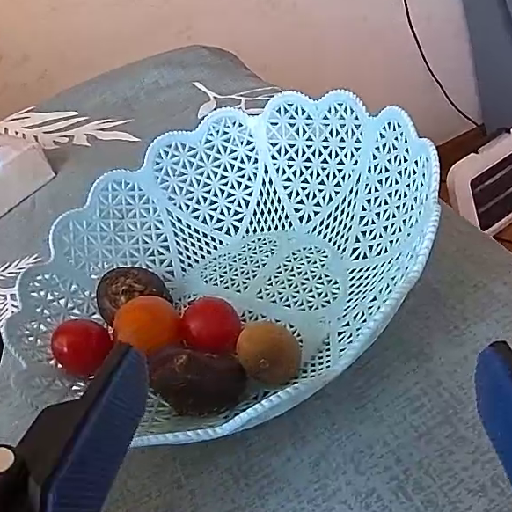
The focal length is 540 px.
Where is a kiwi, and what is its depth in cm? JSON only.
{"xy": [270, 351], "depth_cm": 21.0}
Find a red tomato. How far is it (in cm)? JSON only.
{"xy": [80, 343], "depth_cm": 21.8}
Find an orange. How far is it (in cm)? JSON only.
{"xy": [148, 324], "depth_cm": 22.8}
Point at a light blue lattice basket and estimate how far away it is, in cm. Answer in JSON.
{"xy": [300, 212], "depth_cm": 30.3}
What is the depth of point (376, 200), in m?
0.26
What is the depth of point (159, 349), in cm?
21.2
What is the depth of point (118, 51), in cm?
117.1
